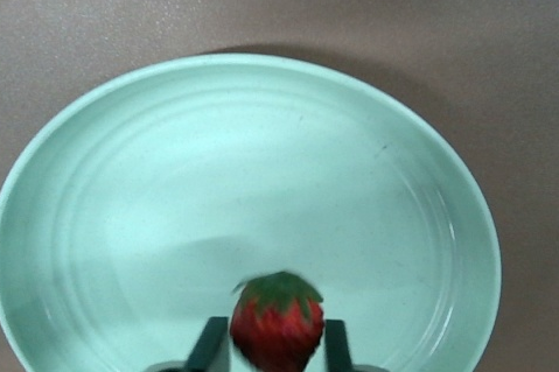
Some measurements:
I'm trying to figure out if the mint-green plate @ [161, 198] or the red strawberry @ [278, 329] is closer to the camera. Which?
Going with the red strawberry.
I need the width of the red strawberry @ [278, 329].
About 3.4 cm.
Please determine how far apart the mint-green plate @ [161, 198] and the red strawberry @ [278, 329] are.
roughly 7.9 cm
